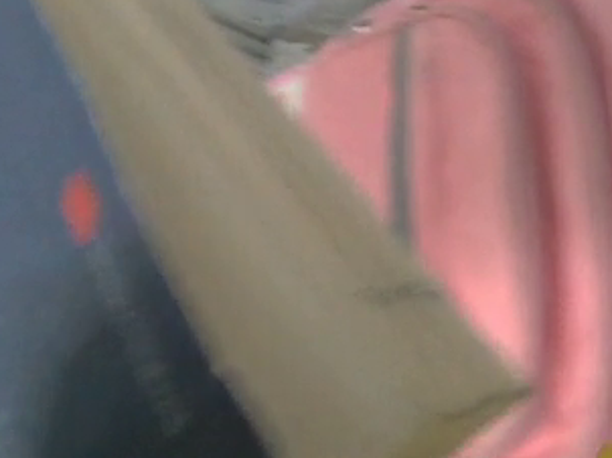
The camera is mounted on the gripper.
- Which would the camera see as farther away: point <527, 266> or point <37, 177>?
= point <527, 266>
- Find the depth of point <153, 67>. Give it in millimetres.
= 92
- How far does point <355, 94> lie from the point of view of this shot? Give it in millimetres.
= 419
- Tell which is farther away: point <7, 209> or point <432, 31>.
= point <432, 31>
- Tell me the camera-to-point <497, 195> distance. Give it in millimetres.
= 326
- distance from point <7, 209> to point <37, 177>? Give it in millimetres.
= 9
